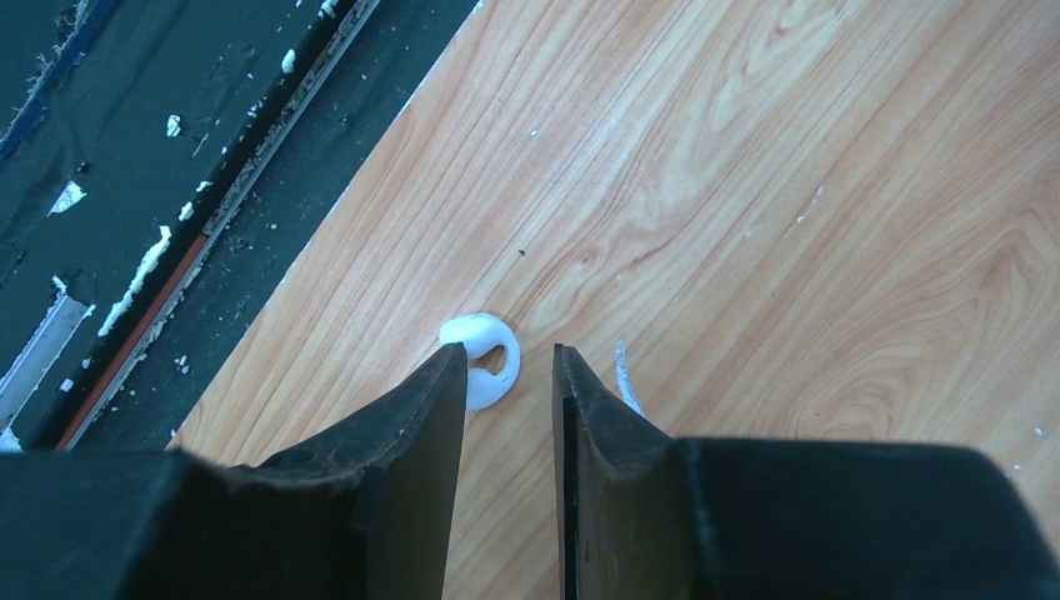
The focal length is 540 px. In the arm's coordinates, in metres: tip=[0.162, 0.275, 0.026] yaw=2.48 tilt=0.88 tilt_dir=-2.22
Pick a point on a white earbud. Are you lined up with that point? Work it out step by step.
White earbud: pixel (476, 330)
Going straight down, the gripper lands at: (506, 356)
Gap right in the image ≈ -0.008 m
Gap up in the image ≈ 0.007 m
Image right, in the arm's axes = (cos(yaw), sin(yaw)) = (cos(2.48), sin(2.48)) = (-0.789, 0.614)
Image up, in the arm's axes = (-sin(yaw), cos(yaw)) = (-0.614, -0.789)
Move = gap right · image right + gap up · image up = -0.008 · (-0.789, 0.614) + 0.007 · (-0.614, -0.789) = (0.002, -0.010) m
New position = tip + move = (0.162, 0.275) + (0.002, -0.010) = (0.164, 0.265) m
Length of the move = √(0.002² + (-0.010)²) = 0.010 m
Lined up (within 0.02 m)? 0.010 < 0.02, so yes
